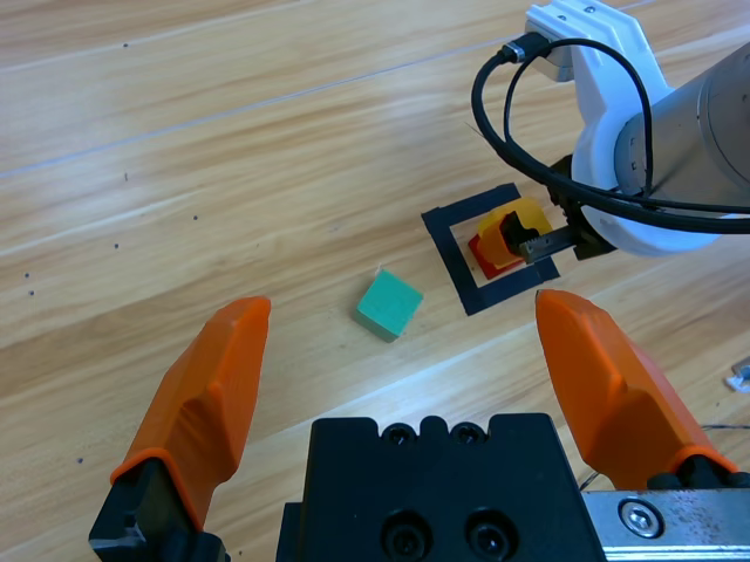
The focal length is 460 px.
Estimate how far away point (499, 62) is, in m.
0.26
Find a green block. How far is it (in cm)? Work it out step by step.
Position in the image: (389, 305)
Edges: (367, 293), (409, 321)
Size in the image = √((409 - 367)² + (321 - 293)²) = 50 px
Actual size ≈ 3.9 cm
Depth = focal length · actual size / size in the image = 460 · 3.9 / 50 = 35.9 cm
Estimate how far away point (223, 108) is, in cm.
42.5
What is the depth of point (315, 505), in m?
0.07
